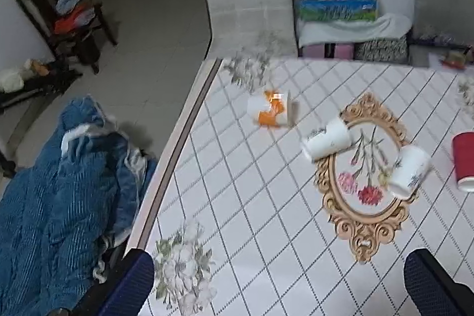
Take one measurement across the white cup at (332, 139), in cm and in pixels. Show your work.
Actual size ≈ 10.6 cm
Edges: (306, 158), (348, 128)
Size in pixels = √((348 − 306)² + (158 − 128)²) = 52 px
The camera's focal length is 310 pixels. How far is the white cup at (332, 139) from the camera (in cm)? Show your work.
Distance from the camera = focal length × actual size / size in pixels = 310 × 10.6 / 52 = 63.2 cm
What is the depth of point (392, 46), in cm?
126.6
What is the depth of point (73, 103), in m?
1.093
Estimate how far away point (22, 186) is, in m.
1.007
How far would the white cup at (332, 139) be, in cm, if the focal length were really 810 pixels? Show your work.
Distance from the camera = focal length × actual size / size in pixels = 810 × 10.6 / 52 = 165.1 cm
